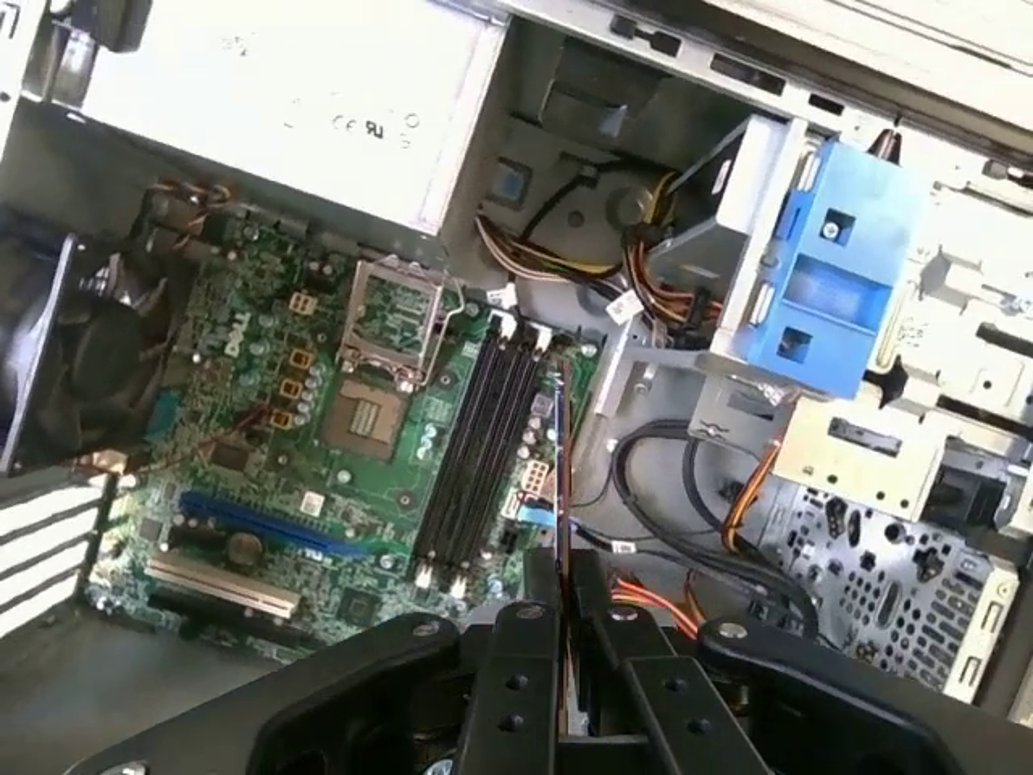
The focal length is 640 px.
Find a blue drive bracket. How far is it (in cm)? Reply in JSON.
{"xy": [844, 234], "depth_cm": 22.2}
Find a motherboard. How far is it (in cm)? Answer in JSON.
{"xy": [346, 475], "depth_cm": 36.9}
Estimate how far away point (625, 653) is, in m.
0.101
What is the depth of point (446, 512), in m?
0.372
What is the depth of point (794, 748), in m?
0.097
